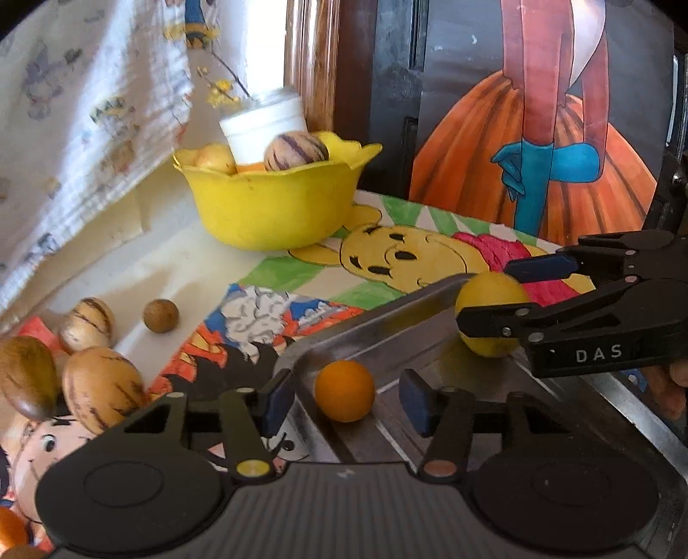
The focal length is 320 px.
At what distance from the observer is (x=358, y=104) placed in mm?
518

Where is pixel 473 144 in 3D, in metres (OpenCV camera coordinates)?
(0.254, -0.308, 0.550)

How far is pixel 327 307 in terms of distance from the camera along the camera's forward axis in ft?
0.804

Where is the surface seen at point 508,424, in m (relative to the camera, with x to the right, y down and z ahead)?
(0.046, 0.036, 0.078)

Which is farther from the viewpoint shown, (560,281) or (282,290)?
(560,281)

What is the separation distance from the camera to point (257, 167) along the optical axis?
26.8 cm

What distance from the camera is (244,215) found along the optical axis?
26.7 centimetres

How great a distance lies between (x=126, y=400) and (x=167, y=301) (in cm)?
9.8

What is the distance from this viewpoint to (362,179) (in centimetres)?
66.0

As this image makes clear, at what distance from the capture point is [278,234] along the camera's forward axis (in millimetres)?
289

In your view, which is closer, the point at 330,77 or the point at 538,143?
the point at 330,77

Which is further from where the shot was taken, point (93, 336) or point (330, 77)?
point (330, 77)

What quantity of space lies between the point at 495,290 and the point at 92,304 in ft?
0.908

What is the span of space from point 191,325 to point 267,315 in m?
0.061

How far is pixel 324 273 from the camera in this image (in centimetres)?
29.6

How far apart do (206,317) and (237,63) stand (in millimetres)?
378

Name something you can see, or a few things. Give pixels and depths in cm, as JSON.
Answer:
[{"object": "small orange fruit", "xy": [344, 390], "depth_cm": 16.1}, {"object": "white jar", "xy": [262, 125], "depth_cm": 24.4}, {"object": "yellow bowl", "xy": [275, 207], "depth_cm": 26.1}, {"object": "metal tray", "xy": [379, 314], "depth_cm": 22.6}, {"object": "small brown ball", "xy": [160, 315], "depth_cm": 21.1}, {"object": "lemon", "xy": [490, 290], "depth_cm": 18.5}]

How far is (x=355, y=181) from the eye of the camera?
0.298 m
